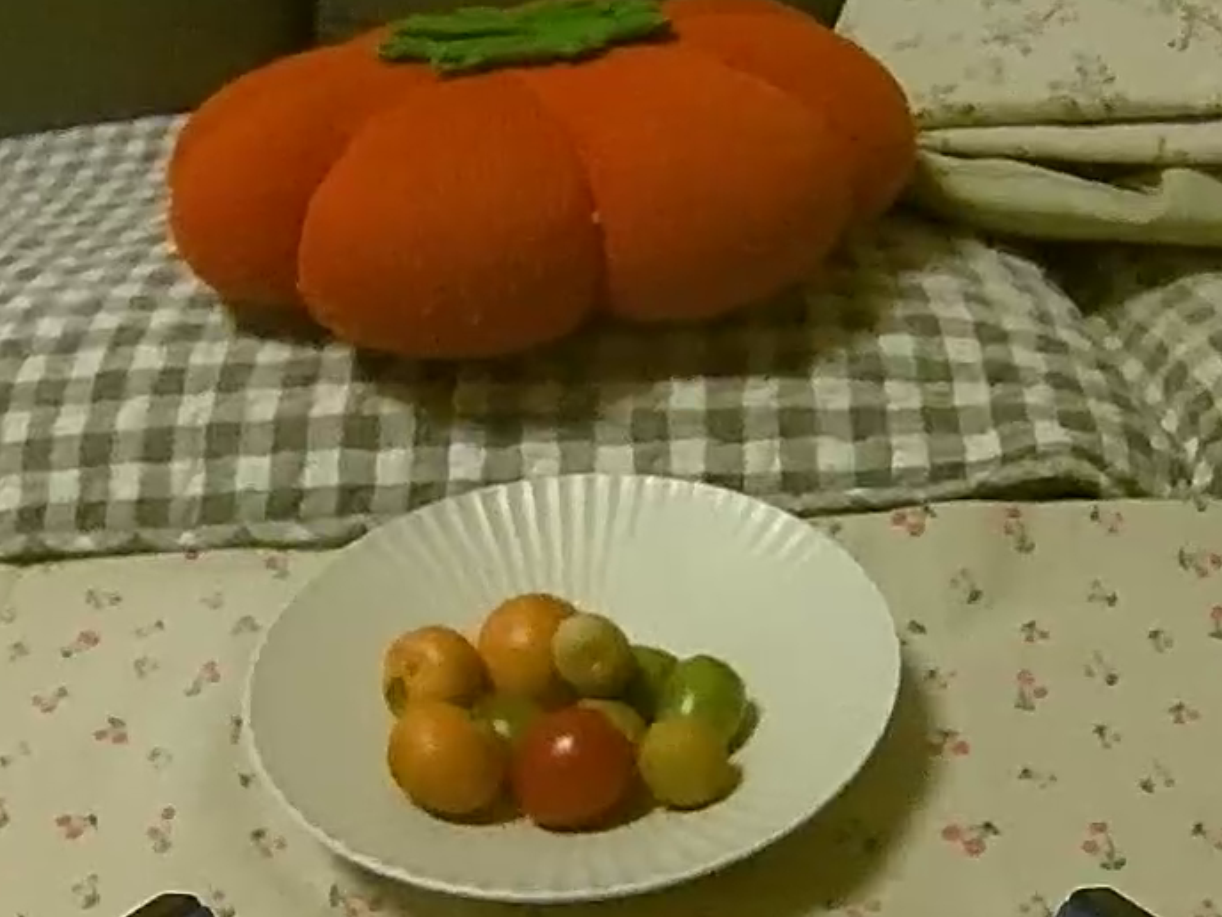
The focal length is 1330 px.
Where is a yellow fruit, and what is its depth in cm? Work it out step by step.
Position in the image: (444, 757)
Edges: (389, 741), (504, 779)
Size in the image = sqrt((504 - 389)^2 + (779 - 741)^2) = 121 px
True size ≈ 3.6 cm
Distance from the camera = focal length * true size / size in the image = 1330 * 3.6 / 121 = 39.6 cm
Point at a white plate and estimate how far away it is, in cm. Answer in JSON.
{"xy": [691, 566], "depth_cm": 48.1}
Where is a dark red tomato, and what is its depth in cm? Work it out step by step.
Position in the image: (572, 766)
Edges: (523, 811), (615, 728)
Size in the image = sqrt((615 - 523)^2 + (811 - 728)^2) = 124 px
True size ≈ 3.7 cm
Distance from the camera = focal length * true size / size in the image = 1330 * 3.7 / 124 = 39.7 cm
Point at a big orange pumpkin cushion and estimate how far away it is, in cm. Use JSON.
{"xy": [464, 180], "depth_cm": 51.0}
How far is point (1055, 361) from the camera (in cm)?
57.1
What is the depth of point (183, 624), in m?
0.513
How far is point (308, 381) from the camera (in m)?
0.560
